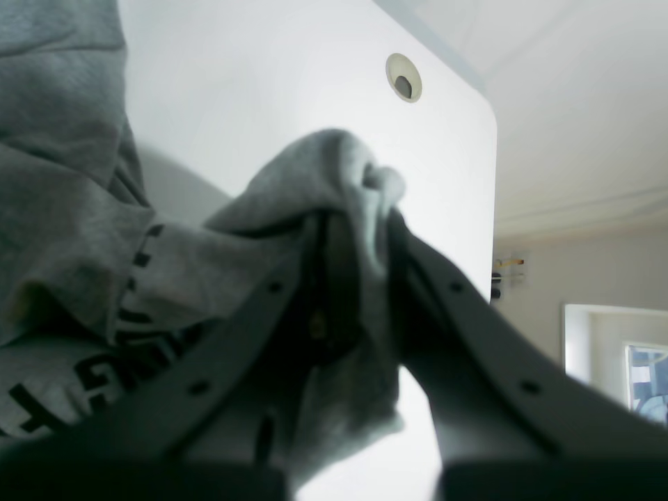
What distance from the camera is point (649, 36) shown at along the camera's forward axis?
0.537m

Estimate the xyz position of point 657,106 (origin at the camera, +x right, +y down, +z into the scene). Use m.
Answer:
(0.604, -0.270, 0.658)

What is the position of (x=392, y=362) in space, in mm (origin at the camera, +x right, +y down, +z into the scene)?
(15, 29, 97)

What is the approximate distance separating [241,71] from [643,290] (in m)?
1.329

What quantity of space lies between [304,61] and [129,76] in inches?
6.76

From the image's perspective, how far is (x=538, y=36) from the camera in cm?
57.9

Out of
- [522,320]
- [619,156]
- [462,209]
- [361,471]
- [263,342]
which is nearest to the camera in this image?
[263,342]

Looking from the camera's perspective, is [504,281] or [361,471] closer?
[361,471]

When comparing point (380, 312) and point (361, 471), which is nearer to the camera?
point (380, 312)

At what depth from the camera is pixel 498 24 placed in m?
0.571

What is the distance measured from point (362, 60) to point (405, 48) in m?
0.093

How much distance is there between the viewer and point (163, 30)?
32.2 cm

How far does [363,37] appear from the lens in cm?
46.0

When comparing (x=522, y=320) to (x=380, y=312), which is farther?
(x=522, y=320)

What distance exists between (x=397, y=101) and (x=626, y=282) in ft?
3.696

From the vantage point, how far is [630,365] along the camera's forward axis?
1177mm

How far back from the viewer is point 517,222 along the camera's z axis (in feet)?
4.176

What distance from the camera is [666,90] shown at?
0.624 metres

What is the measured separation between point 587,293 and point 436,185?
1.064 meters

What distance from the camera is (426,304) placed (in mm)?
82

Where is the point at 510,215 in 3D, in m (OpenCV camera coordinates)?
(0.589, -0.117, 1.224)

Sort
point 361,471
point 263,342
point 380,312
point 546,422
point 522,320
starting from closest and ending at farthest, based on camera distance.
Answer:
point 546,422, point 263,342, point 380,312, point 361,471, point 522,320

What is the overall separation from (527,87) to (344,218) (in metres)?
0.744
